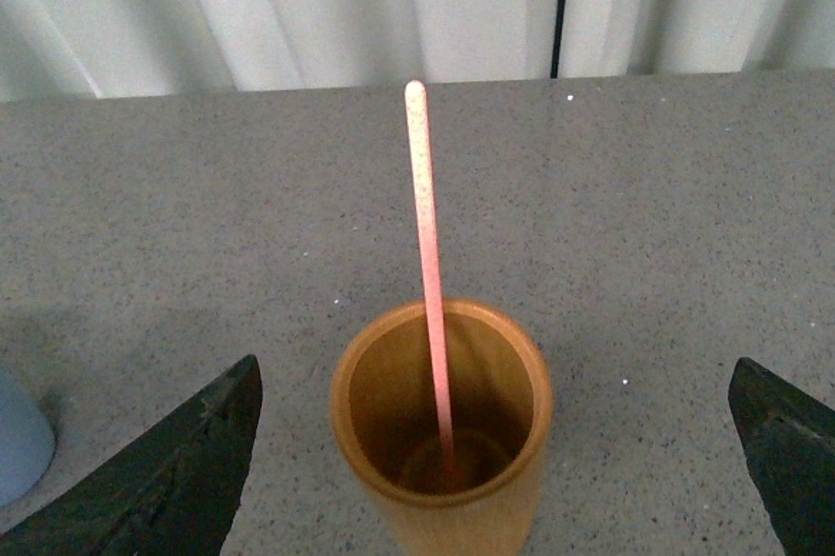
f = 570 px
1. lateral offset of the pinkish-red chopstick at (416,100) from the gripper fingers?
1.5 cm left.
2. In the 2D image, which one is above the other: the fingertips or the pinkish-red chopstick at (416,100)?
The pinkish-red chopstick at (416,100) appears above the fingertips in the 2D image.
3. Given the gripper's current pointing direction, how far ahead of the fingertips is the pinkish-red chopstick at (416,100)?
Close to 10.8 cm.
